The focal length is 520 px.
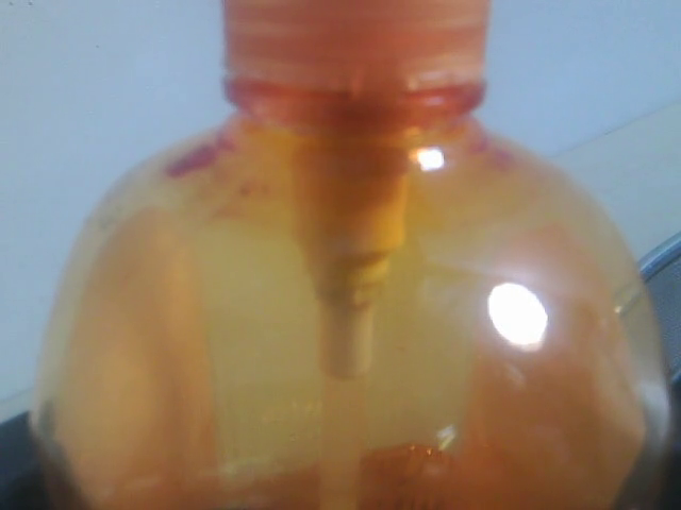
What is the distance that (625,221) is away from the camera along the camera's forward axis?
344mm

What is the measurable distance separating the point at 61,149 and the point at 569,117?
381mm

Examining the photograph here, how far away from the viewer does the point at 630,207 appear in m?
0.351

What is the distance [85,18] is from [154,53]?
4.6cm

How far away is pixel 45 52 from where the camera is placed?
350 mm

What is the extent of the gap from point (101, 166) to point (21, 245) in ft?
0.325

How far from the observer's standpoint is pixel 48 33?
0.345 meters

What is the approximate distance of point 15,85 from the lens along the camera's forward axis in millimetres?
359

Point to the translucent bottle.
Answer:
[342, 320]

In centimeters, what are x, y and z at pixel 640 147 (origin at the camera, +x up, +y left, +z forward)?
(6.3, -22.3, 39.2)

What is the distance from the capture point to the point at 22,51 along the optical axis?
0.349 meters

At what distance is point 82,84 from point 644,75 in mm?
403

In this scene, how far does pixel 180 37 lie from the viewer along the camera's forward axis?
354mm

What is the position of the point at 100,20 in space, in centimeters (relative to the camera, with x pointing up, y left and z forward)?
(13.7, 15.5, 34.4)

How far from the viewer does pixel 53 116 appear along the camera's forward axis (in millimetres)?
371
